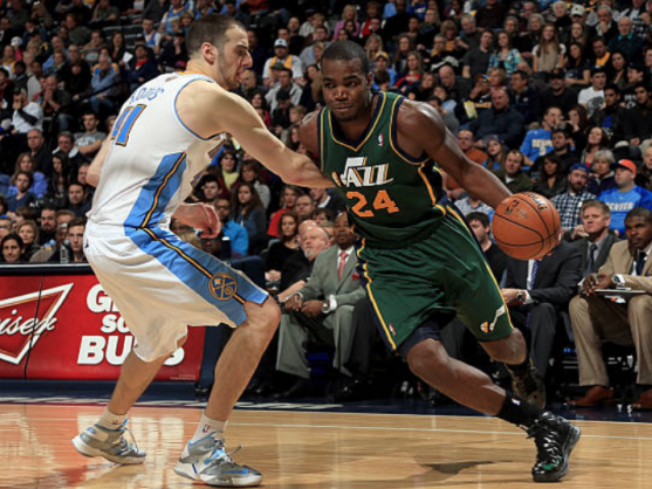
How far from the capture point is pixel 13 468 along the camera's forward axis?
4.10 meters

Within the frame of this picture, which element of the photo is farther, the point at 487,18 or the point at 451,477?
the point at 487,18

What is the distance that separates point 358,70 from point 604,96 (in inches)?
304

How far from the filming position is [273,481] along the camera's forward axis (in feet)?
12.5

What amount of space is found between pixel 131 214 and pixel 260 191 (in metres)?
7.42

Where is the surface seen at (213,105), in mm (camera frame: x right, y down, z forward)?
(-446, -550, 3796)

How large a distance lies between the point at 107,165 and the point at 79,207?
27.8ft

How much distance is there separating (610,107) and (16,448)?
8.21 m

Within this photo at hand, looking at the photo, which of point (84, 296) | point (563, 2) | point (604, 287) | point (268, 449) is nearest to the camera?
point (268, 449)

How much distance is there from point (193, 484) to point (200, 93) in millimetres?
1559

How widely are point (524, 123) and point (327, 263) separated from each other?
15.3 ft

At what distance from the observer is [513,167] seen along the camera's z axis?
382 inches

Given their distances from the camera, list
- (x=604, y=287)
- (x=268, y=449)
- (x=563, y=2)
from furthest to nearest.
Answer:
(x=563, y=2) > (x=604, y=287) > (x=268, y=449)

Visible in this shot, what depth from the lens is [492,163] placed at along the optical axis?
1057 cm

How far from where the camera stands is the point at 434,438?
17.1 feet

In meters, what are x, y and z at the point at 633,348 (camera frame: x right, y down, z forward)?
(2.30, 0.77, 7.13)

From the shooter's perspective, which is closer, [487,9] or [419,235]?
[419,235]

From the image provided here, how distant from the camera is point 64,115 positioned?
1531 centimetres

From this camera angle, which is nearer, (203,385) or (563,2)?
(203,385)

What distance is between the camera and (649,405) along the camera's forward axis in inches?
264

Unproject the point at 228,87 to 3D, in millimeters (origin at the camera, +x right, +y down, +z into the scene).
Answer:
(-422, -684, 4153)

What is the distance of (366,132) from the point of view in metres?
3.99

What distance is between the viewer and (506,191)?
403 cm
